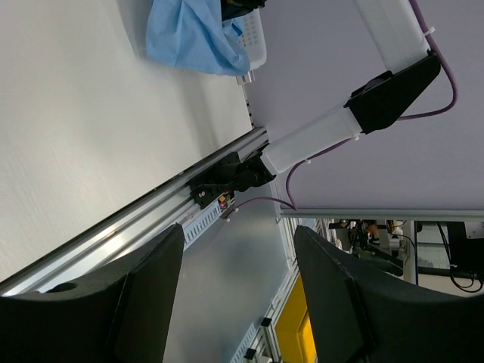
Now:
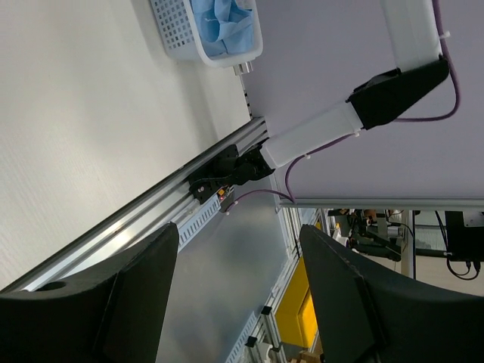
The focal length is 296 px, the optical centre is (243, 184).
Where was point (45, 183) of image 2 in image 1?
[48, 179]
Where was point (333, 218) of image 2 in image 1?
[334, 231]
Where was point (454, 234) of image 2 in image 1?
[457, 246]
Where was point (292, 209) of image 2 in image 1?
[292, 220]
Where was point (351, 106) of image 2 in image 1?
[349, 111]
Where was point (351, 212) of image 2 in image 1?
[352, 226]
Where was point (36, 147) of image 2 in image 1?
[40, 143]
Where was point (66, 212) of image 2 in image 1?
[67, 209]
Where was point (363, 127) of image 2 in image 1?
[362, 131]
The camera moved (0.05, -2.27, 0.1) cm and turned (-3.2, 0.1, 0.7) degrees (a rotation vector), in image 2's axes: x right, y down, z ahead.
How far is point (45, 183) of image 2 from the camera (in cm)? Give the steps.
Match in image 1: (48, 179)
Lens distortion: small
With the camera's turn undone = (48, 179) rotated by (3.2, -0.1, -0.7) degrees = (47, 165)
Shift in y = 165 − 183 = -18 px
Pixels from centre = 165 − 184 = -19 px
Depth = (focal length × move down − pixels from centre × move ahead) ÷ shift = (296 × (-2.27) − (-19) × 0.1) ÷ (-18) = (-671.92 − (-1.9)) ÷ (-18) = -670.02 ÷ (-18) = 37.2 cm
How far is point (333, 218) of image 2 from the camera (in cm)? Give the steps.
Match in image 1: (334, 231)
Lens distortion: small
With the camera's turn undone = (334, 231) rotated by (3.2, -0.1, -0.7) degrees = (333, 213)
Shift in y = 213 − 218 = -5 px, too small to triangulate
Depth ≈ 146.4 cm
